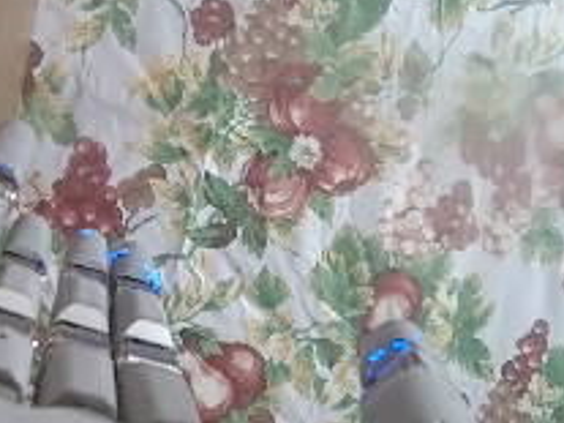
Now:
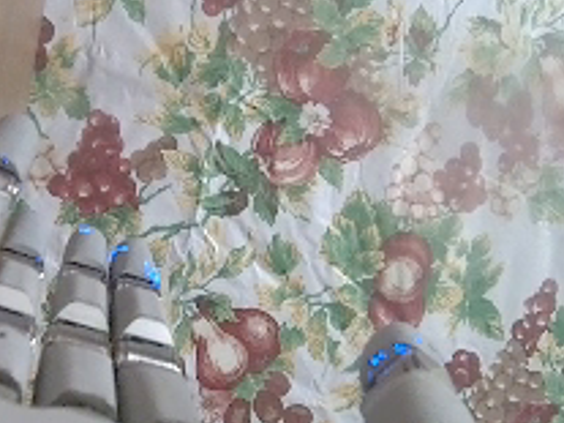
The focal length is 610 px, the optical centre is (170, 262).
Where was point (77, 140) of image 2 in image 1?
[63, 167]
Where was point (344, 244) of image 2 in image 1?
[333, 279]
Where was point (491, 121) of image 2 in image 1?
[484, 159]
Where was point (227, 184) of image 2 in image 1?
[215, 215]
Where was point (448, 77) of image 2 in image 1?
[441, 113]
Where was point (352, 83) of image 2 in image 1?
[345, 116]
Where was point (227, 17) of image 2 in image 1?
[219, 47]
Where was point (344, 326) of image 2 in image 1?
[332, 363]
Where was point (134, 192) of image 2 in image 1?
[120, 221]
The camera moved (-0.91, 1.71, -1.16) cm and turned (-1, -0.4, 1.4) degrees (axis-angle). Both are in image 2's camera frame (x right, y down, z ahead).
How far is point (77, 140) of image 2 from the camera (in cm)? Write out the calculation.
Match in image 1: (63, 167)
Lens distortion: small, but non-square pixels can throw off triangulation
Depth ≈ 56.3 cm
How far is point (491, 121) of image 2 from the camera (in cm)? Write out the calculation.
Match in image 1: (484, 159)
Lens distortion: small, but non-square pixels can throw off triangulation
Depth ≈ 59.9 cm
